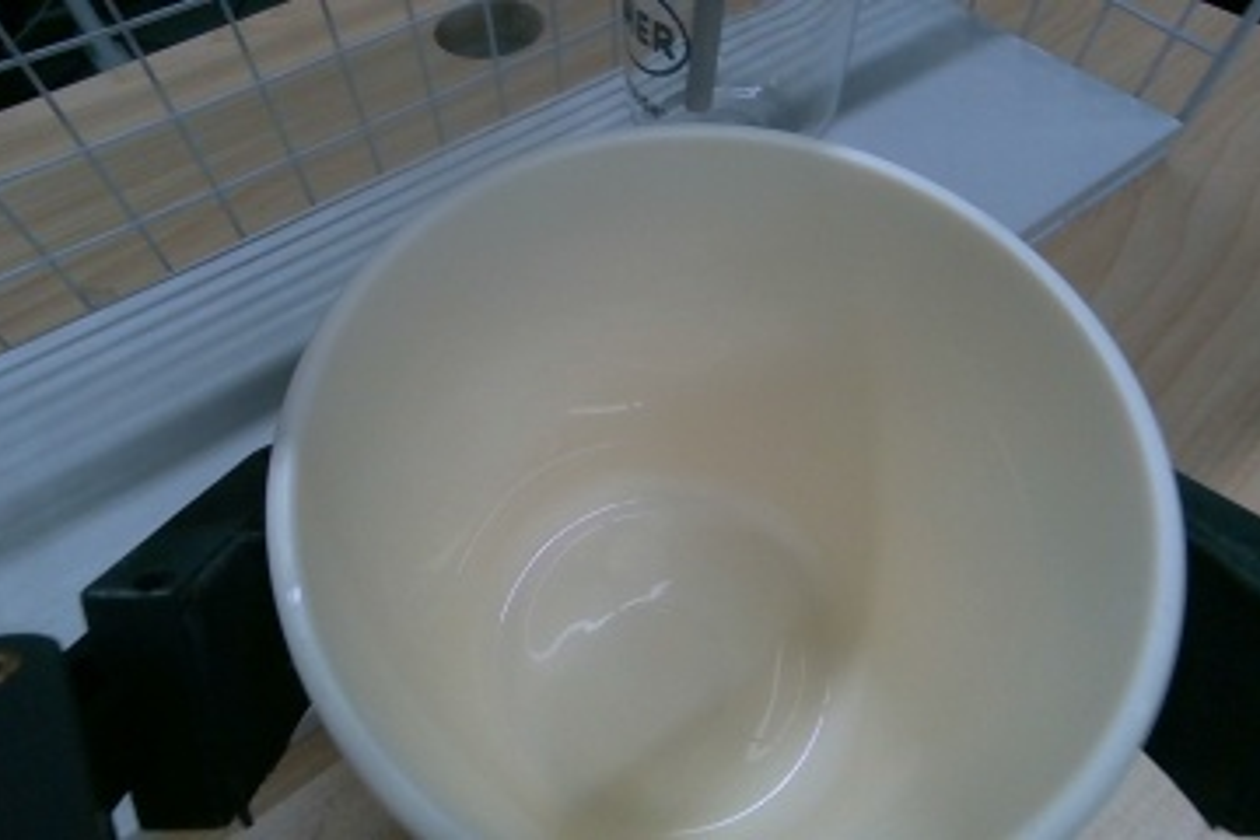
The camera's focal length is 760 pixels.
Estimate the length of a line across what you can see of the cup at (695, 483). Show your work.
Real size ≈ 8.2 cm
Opposite edges: (271, 483), (1174, 483)
Size in the image = 1174 - 271 = 903 px
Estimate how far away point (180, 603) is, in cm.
6.1
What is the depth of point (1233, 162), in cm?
27.9
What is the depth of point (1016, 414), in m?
0.084
